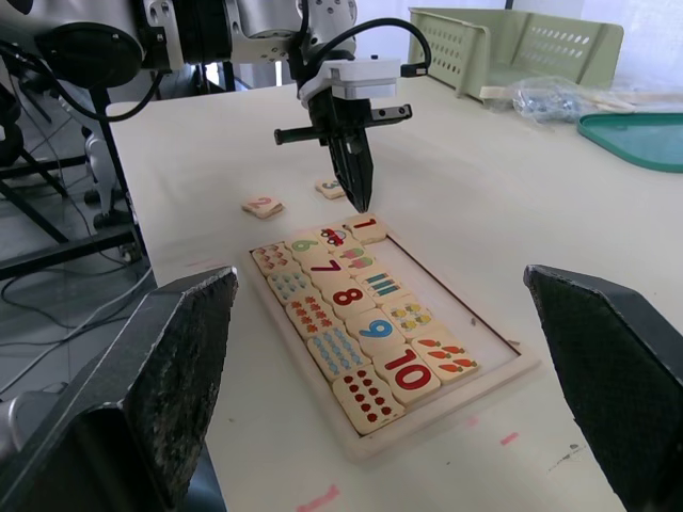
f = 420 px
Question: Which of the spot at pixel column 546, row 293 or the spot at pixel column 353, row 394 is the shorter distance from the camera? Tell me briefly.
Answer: I'd say the spot at pixel column 546, row 293.

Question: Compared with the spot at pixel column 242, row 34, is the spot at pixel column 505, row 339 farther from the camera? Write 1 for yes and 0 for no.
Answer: 0

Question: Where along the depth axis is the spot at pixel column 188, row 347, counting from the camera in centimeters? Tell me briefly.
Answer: About 7.2 centimeters.

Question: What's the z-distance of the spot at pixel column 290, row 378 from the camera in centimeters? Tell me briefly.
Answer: Roughly 24.4 centimeters from the viewpoint.

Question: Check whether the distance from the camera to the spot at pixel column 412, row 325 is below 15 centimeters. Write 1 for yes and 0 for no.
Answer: 0

